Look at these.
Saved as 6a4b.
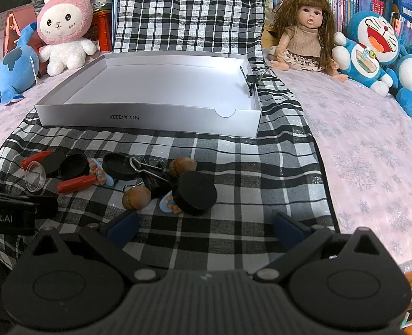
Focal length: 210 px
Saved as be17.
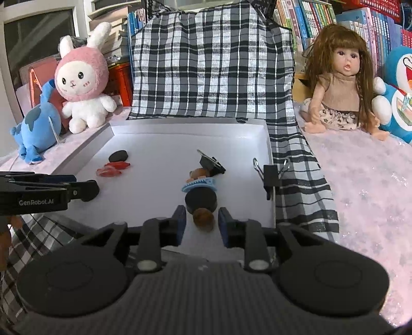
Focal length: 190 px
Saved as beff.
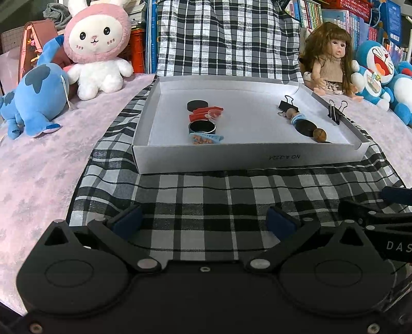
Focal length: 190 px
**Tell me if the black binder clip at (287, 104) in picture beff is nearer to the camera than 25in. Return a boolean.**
True

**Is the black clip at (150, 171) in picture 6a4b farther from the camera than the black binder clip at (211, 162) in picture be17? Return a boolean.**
False

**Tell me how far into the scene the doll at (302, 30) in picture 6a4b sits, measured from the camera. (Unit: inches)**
Roughly 15.4in.

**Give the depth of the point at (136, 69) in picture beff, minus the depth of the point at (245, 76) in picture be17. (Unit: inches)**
3.6in.

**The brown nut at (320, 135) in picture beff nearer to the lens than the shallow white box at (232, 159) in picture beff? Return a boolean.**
False

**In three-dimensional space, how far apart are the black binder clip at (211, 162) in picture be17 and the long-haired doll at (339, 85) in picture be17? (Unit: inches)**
Roughly 12.3in.

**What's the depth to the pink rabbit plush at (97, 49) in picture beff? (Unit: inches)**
Roughly 12.5in.

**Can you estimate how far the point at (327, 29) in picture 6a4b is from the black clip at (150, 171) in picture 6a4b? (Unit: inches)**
Roughly 20.8in.

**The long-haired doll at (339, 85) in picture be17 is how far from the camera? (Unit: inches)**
Roughly 11.4in.

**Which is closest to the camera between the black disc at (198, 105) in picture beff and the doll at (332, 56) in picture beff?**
The black disc.

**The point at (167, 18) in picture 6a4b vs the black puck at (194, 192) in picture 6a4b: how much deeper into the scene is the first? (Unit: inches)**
Roughly 10.9in.

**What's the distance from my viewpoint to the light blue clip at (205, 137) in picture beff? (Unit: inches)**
Roughly 8.2in.

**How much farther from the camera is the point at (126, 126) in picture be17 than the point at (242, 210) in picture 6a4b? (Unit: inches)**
7.4in.

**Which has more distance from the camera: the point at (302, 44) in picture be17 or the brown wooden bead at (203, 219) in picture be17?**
The point at (302, 44) in picture be17.

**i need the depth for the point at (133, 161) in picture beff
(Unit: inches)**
Roughly 7.6in.

